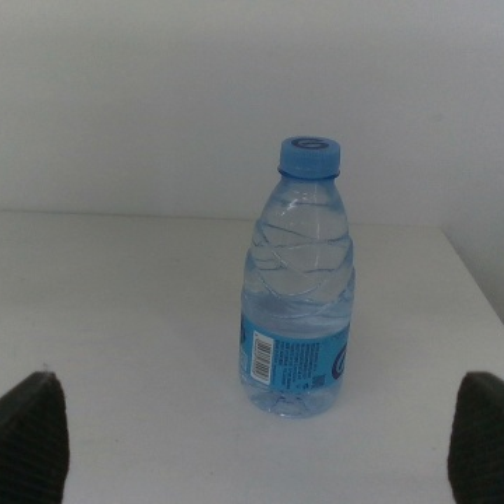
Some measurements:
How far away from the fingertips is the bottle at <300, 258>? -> 0.230 m
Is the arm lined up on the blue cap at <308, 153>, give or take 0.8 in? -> no
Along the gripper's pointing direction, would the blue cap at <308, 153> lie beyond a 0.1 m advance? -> yes
